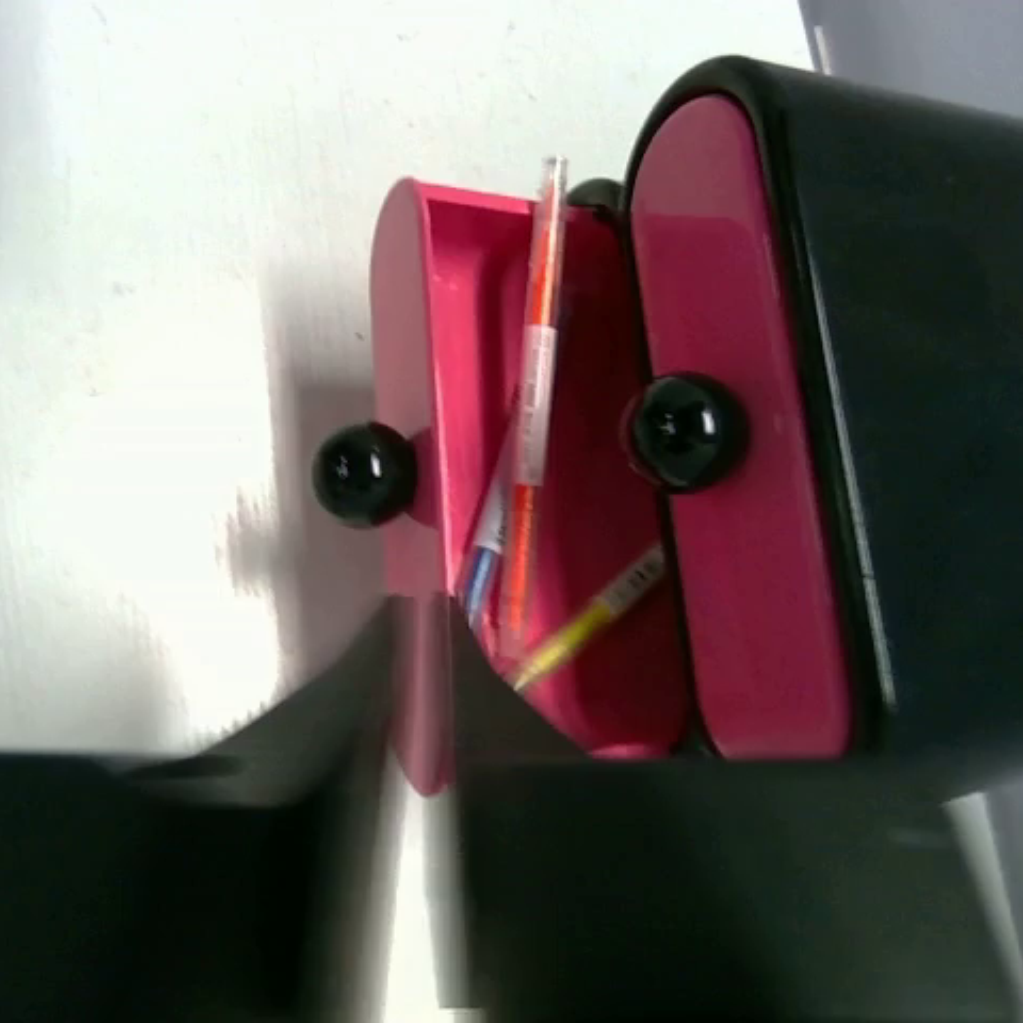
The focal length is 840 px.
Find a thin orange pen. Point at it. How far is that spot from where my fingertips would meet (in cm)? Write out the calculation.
Where the fingertips would meet: at (421, 617), depth ≈ 14.9 cm
Thin orange pen: at (548, 222), depth ≈ 25.1 cm
Forward = object depth − fingertip depth = 25.1 − 14.9 = 10.2 cm
Right of the fingertips ≈ 3.4 cm
Down from the fingertips ≈ -10.7 cm
Total distance = √(forward² + right² + down²) = √(10.2² + 3.4² + (-10.7)²) = 15.2 cm
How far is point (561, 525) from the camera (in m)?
0.271
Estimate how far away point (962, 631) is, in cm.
18.6
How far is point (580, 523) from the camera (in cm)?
27.1
